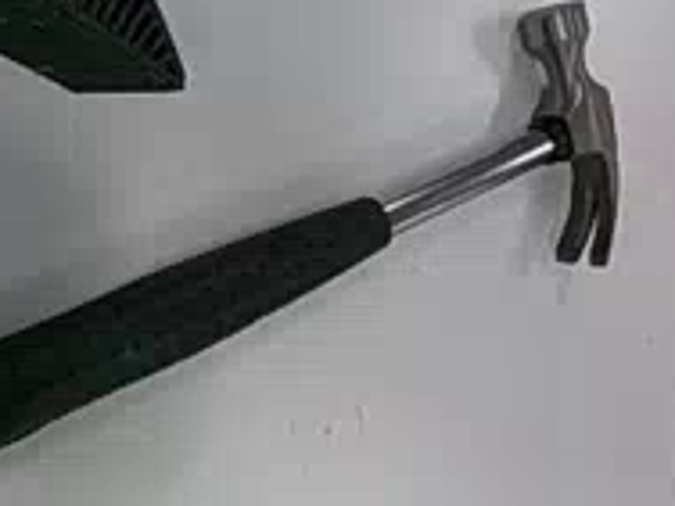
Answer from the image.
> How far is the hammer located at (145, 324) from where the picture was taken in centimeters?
About 20.8 cm
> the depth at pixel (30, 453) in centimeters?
About 21.2 cm
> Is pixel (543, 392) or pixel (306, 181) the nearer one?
Pixel (306, 181)
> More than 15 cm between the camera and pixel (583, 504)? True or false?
True
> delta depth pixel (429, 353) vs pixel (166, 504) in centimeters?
About 4.9 cm
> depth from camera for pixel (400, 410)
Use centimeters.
About 27.6 cm
